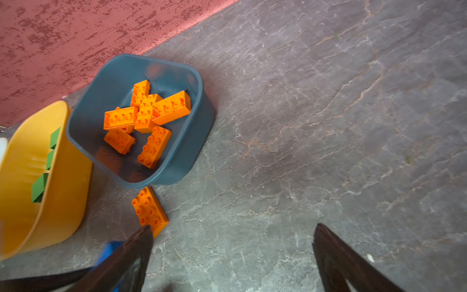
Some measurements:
| the orange lego at 148,209 est. width (millimetres) | 36 |
| physical length of the orange lego at 148,209 (millimetres) | 62 |
| dist the green brick at 52,136 to the orange lego at 148,209 (millimetres) | 292 |
| nearer the camera, the yellow tub at 36,225 or the green brick at 52,136 | yellow tub |
